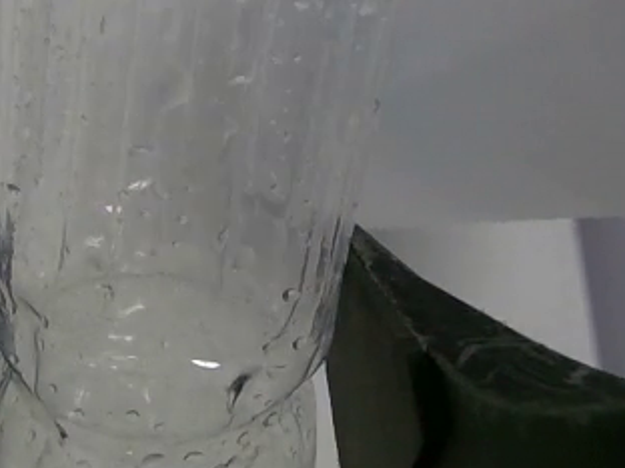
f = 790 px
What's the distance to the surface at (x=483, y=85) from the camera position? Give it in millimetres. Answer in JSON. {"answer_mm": 345}
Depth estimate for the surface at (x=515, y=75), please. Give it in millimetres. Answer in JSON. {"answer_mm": 334}
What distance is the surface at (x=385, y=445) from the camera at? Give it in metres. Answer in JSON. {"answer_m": 0.103}
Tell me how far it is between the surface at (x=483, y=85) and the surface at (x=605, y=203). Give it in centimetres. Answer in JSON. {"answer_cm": 8.0}
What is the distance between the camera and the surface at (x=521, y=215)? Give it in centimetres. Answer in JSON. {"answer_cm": 41.1}
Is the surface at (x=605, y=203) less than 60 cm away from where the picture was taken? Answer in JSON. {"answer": true}
